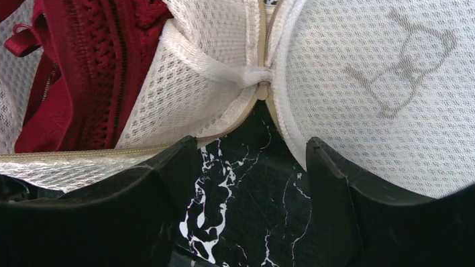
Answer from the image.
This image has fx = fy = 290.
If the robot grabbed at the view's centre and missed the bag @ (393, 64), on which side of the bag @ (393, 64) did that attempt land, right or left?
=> left
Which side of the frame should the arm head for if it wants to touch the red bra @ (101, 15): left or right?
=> left
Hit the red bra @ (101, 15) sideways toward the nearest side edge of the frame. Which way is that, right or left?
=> left
